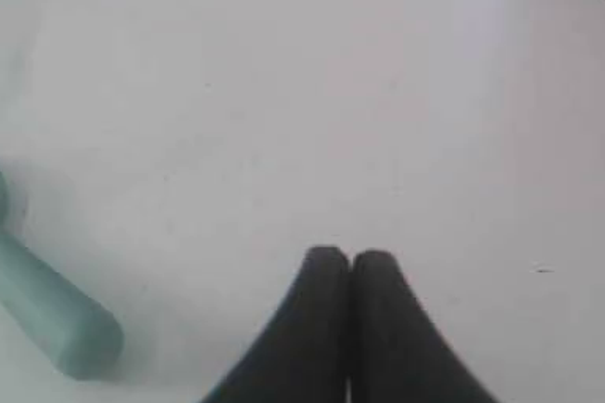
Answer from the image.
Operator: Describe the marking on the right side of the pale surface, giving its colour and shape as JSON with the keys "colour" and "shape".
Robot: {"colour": "dark", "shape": "short thin line"}
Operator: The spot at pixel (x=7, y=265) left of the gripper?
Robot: Yes.
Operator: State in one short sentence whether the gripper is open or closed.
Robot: The gripper is closed.
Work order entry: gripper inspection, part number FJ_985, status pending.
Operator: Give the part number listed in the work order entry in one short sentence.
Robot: The part number is FJ_985.
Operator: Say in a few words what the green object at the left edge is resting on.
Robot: A pale, whitish surface.
